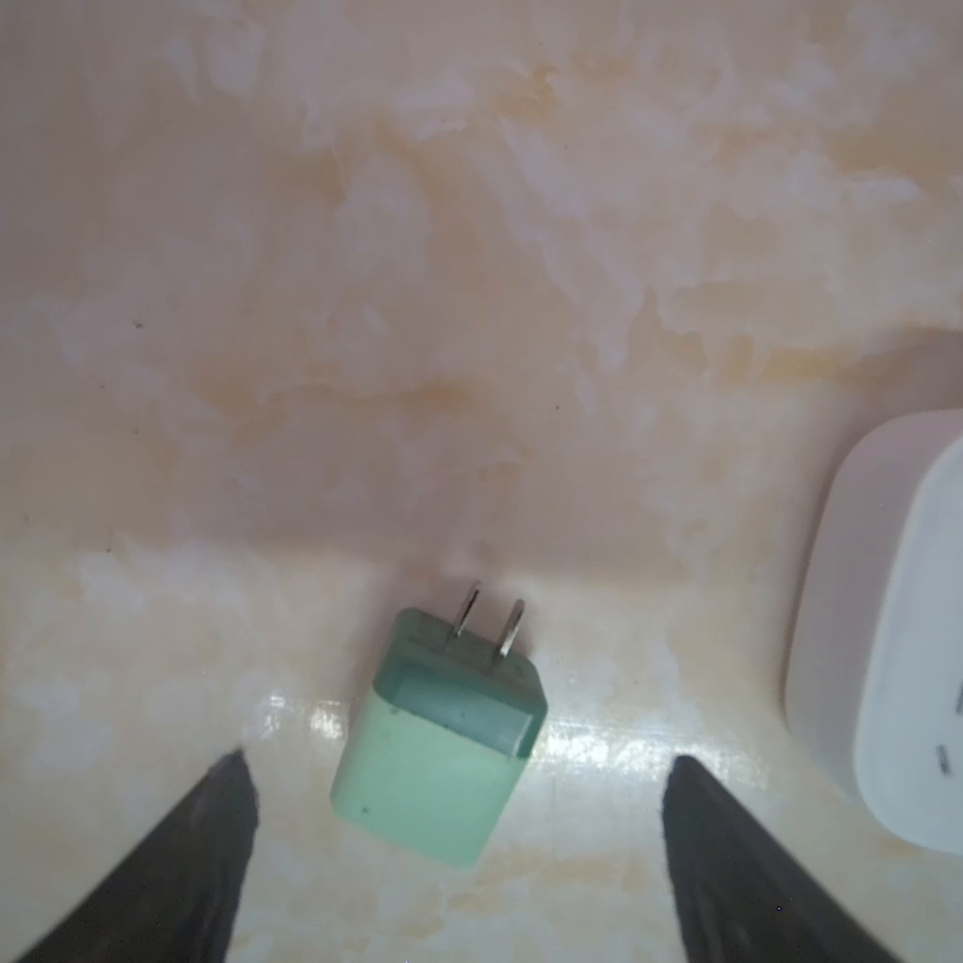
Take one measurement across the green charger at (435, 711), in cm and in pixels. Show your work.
True size ≈ 4.0 cm
Edges: (372, 686), (531, 751)
Size in the image = √((531 − 372)² + (751 − 686)²) = 172 px
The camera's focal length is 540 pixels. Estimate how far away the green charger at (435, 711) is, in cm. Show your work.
Depth = focal length × true size / size in the image = 540 × 4.0 / 172 = 12.6 cm
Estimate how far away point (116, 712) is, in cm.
15.3
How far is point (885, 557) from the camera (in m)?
0.122
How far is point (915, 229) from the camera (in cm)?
13.9
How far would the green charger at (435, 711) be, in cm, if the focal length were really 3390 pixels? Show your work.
Depth = focal length × true size / size in the image = 3390 × 4.0 / 172 = 78.8 cm
